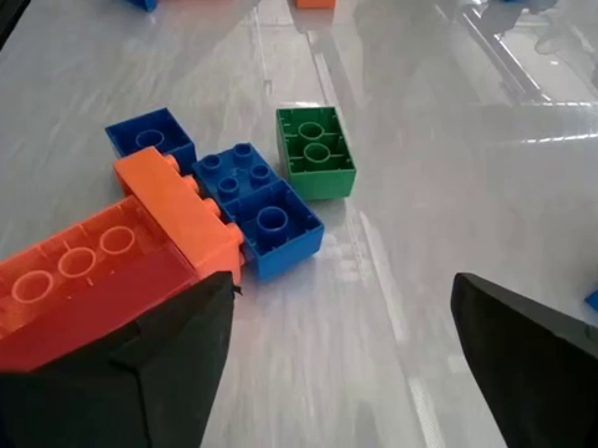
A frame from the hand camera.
Is the long orange brick located at (95, 266) less than 5.7 centimeters from the gripper's fingertips?
=> no
Based on the wrist camera, what up or down move of the end effector aligns it with the green brick located at (314, 153) (centimetres)?
=> up: 1.7
If I wanted my jaws lined up with the green brick located at (314, 153), how far would I slide sideways (centimetres)?
=> left: 0.6
In the approach direction, what's the distance between the fingertips and the green brick located at (314, 153) (centimetres)? Number only.
=> 10.3
